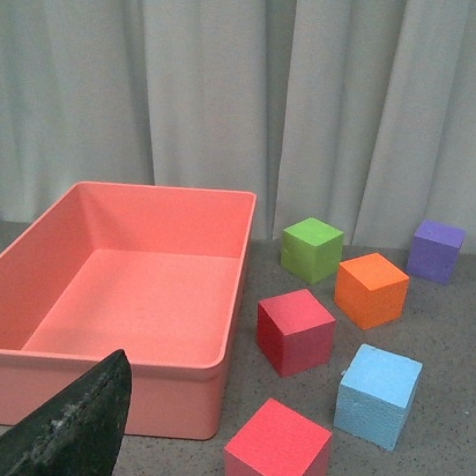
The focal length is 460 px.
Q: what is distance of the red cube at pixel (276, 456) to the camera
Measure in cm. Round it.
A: 33 cm
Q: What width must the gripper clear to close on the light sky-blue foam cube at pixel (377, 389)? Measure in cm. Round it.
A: 6 cm
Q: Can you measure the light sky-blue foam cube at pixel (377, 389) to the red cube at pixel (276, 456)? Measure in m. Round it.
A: 0.11 m
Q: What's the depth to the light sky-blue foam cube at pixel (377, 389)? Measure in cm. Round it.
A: 39 cm
